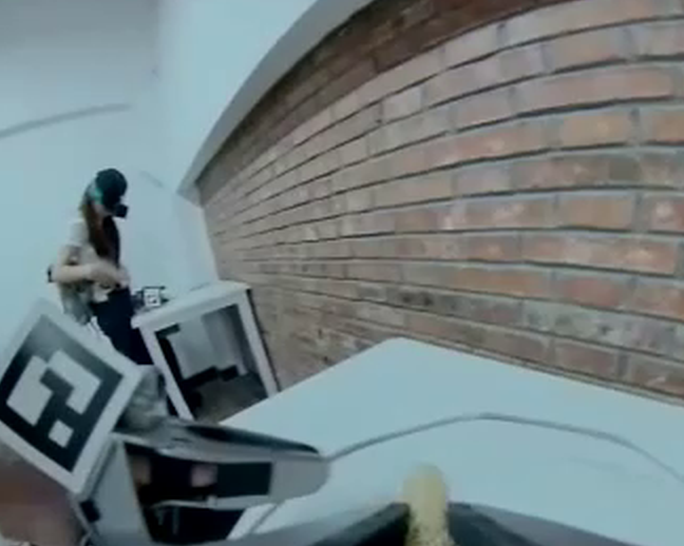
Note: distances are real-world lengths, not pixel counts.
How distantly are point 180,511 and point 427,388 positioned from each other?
0.32 m

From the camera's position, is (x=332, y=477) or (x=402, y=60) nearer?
(x=332, y=477)

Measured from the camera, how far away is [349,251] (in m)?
0.88

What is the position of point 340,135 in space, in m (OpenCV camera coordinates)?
(-0.012, -0.341, 0.806)

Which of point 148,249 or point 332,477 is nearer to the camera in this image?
point 332,477

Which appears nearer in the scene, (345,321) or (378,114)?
(378,114)

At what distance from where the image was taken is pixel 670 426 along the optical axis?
186mm

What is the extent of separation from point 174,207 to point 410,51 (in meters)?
2.06

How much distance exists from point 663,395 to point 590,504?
0.971ft

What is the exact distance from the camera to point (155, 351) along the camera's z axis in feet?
4.85

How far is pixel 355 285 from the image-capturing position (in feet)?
2.91

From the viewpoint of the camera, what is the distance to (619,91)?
0.990 ft

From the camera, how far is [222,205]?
5.863ft

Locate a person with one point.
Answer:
(96,254)

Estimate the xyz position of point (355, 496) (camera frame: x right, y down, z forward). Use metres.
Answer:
(0.003, 0.199, 0.246)

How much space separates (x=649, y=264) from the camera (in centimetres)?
29.9

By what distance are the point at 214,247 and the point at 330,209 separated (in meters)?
1.49

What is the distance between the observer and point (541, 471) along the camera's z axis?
0.679 feet
